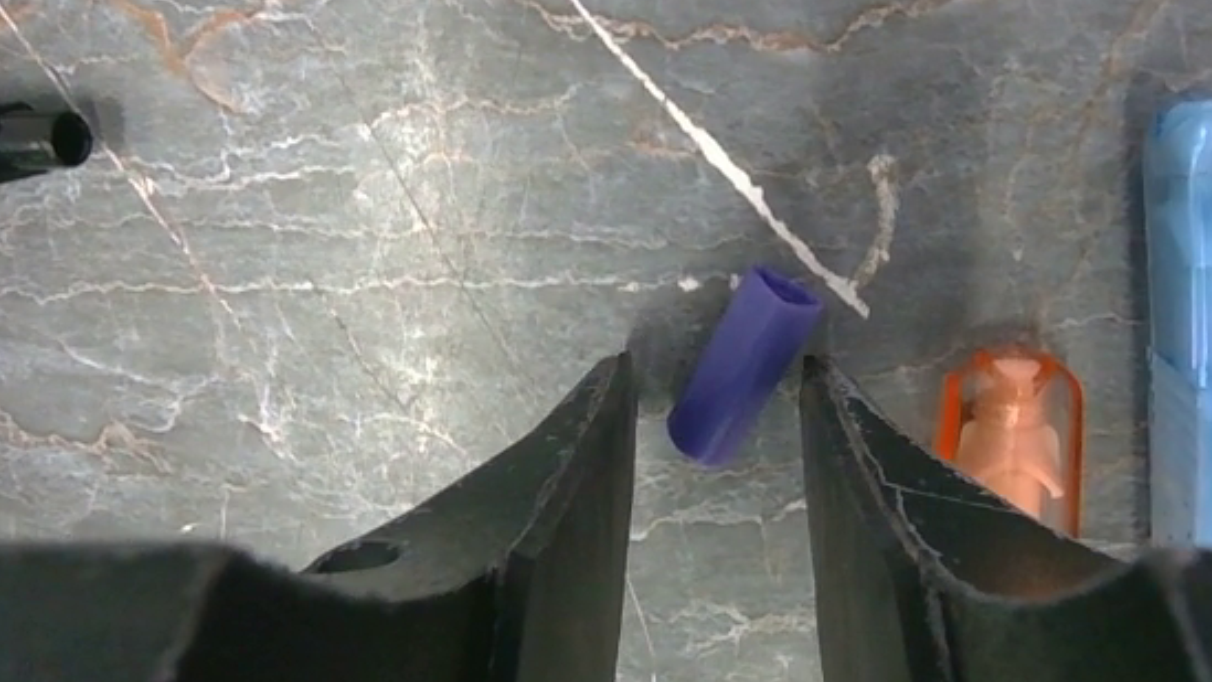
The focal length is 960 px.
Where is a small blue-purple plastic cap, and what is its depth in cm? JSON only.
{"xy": [747, 365], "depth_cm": 14.4}
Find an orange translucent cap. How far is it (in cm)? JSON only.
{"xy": [1012, 424], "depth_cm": 14.0}
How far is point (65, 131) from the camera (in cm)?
14.3
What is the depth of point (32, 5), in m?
0.145
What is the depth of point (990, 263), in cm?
14.6
